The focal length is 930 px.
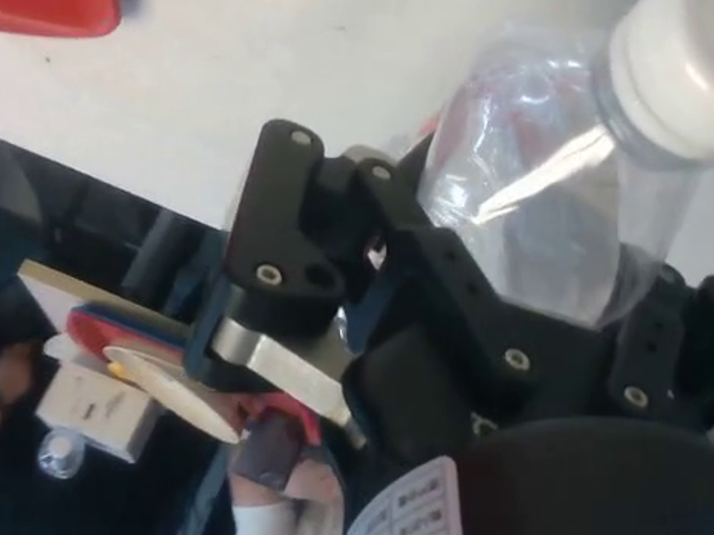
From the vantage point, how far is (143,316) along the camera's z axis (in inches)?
49.55

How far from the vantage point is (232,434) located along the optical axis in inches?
50.96

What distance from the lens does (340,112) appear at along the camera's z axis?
444mm

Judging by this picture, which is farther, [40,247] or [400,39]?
[40,247]

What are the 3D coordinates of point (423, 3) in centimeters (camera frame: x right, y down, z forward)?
(2.5, -9.8, 35.1)

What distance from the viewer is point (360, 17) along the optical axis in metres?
0.374

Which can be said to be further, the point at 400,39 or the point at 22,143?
the point at 22,143

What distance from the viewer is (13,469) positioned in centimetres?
193.3

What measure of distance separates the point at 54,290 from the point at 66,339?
0.169m

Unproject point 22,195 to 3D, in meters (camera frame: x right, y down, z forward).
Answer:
(-0.664, -0.142, 1.882)

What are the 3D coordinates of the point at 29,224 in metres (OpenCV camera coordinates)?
(-0.650, -0.085, 1.881)

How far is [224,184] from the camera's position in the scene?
1.895 ft

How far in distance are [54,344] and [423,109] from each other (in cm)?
115.6

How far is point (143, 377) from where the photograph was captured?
134.6cm

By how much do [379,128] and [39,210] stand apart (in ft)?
5.101

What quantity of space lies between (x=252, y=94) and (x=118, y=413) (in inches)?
42.45

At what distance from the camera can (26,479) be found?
192.9 cm

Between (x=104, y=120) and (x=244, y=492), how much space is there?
1.405 meters

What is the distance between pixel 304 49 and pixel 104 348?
0.972 metres

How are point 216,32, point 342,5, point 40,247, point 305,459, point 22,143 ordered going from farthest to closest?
point 40,247
point 305,459
point 22,143
point 216,32
point 342,5

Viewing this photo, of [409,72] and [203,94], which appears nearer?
[409,72]

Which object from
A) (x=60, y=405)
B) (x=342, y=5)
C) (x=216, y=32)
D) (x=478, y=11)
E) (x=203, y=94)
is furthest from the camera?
(x=60, y=405)

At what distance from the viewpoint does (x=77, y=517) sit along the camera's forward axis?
75.61 inches
